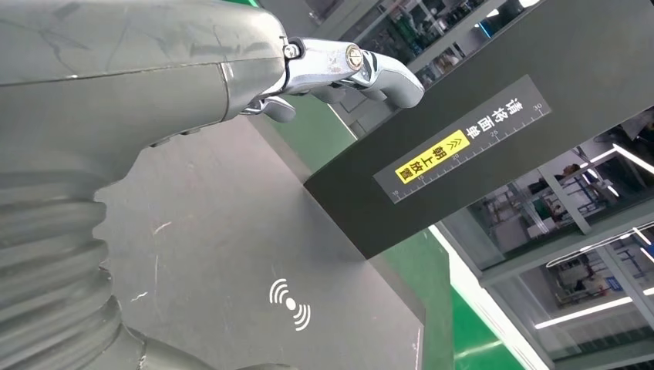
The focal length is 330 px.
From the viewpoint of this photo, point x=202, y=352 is 0.234 m away.
